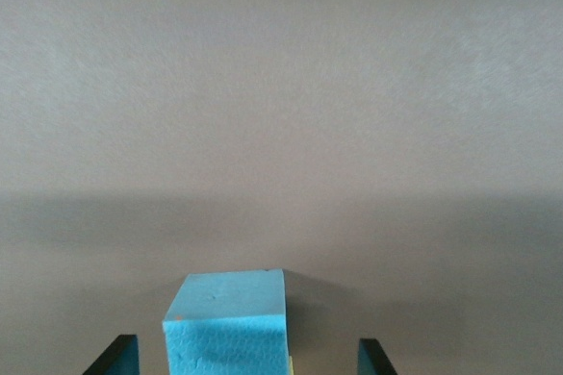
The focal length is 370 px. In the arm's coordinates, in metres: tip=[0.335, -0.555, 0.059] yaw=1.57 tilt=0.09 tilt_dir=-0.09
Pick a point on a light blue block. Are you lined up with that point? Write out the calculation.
Light blue block: pixel (230, 356)
Spot straight below the gripper: (250, 344)
Gap right in the image ~ -0.009 m
Gap up in the image ~ -0.006 m
Image right, in the arm's axes = (cos(yaw), sin(yaw)) = (cos(1.57), sin(1.57)) = (0.001, 1.000)
Image up, in the arm's axes = (-sin(yaw), cos(yaw)) = (-1.000, 0.001)
Move = gap right * image right + gap up * image up = -0.009 * (0.001, 1.000) + (-0.006) * (-1.000, 0.001) = (0.006, -0.009) m
Target = tip + move = (0.335, -0.555) + (0.006, -0.009) = (0.341, -0.564) m
Length of the move = sqrt(0.006**2 + (-0.009)**2) = 0.011 m
Lined up (within 0.02 m)? 0.011 < 0.02, so yes
